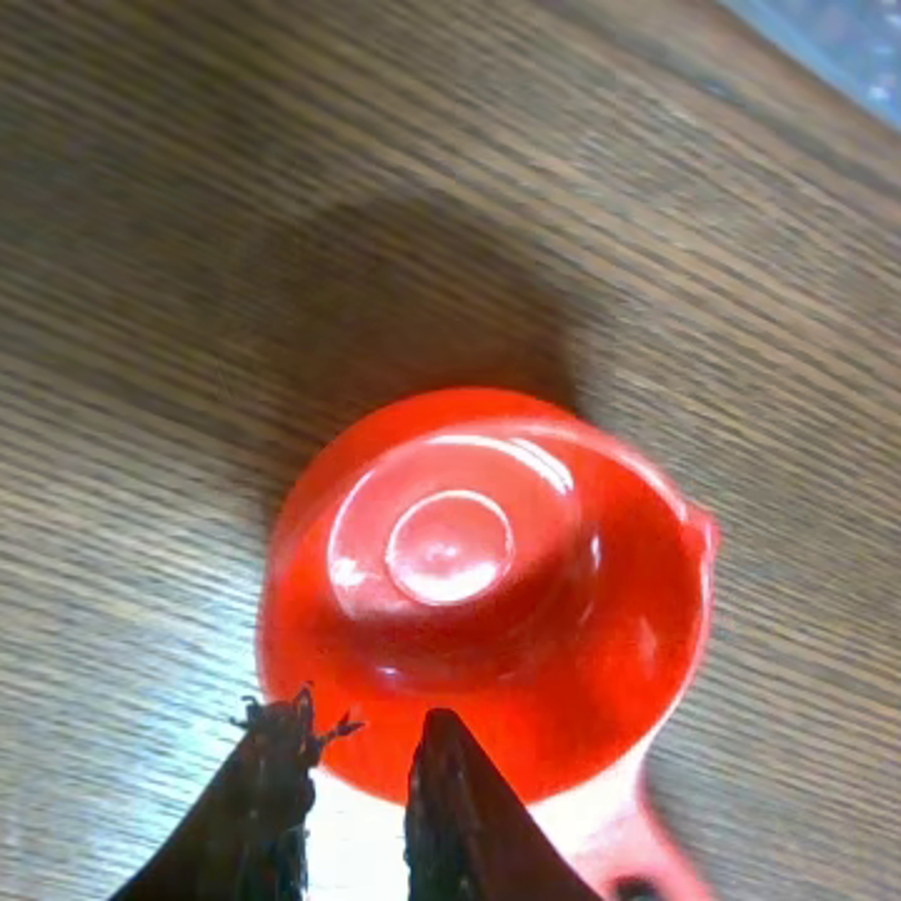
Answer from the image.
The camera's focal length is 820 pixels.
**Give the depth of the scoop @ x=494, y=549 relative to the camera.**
Approximately 0.121 m

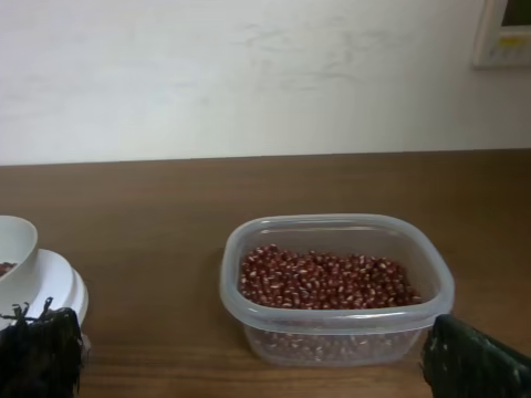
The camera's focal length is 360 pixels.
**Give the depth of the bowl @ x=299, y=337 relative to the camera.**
Approximately 0.240 m

